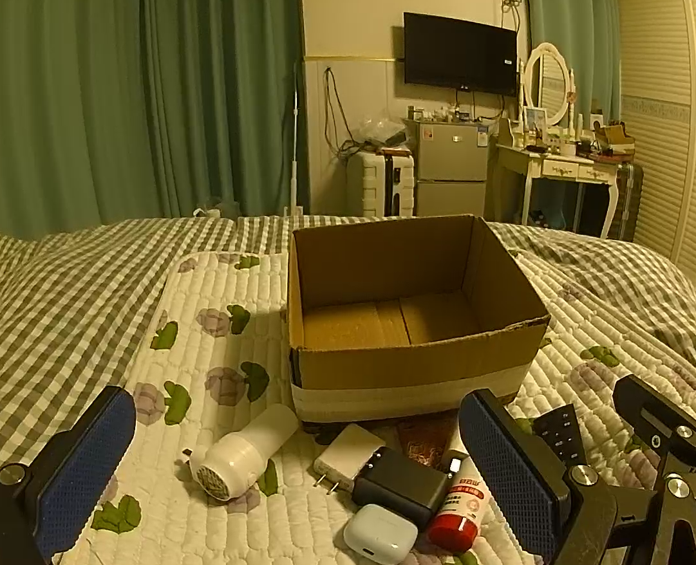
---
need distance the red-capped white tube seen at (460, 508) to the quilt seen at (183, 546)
Around 7.7in, point to point.
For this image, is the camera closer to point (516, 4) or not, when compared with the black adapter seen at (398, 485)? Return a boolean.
false
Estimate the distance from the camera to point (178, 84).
The camera is 77.0in from point (178, 84).
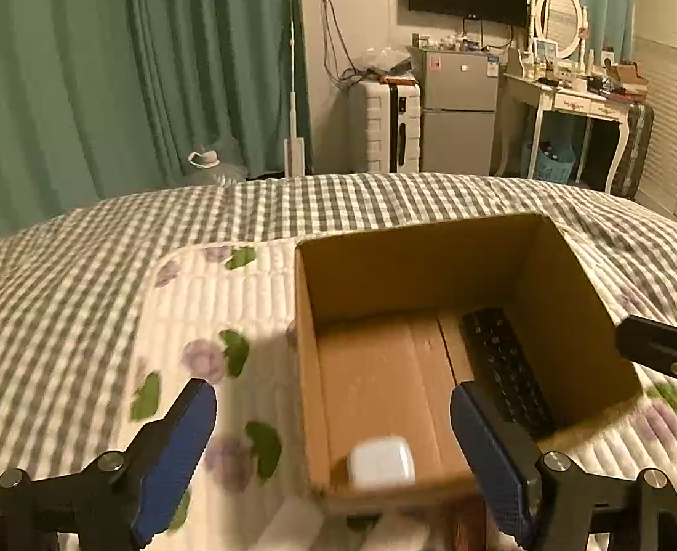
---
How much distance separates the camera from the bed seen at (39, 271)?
That's 13.3in.
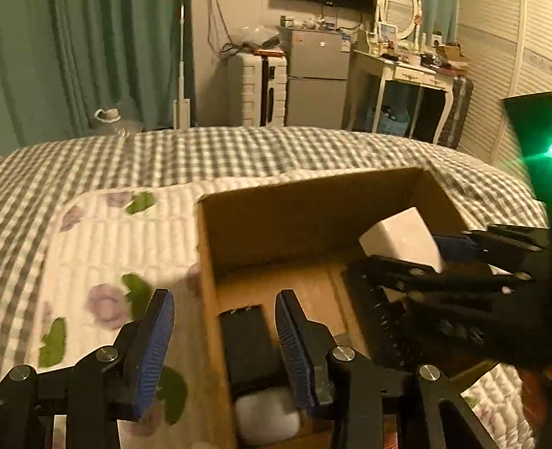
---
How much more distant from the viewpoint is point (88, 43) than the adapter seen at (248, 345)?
About 47.8in.
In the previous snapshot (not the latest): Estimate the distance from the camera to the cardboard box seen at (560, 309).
About 11.0in.
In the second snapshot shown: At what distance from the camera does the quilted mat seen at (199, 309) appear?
14.3in from the camera.
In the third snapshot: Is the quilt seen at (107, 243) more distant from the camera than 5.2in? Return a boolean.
true
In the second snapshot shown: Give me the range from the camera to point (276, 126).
It's about 81.0in away.
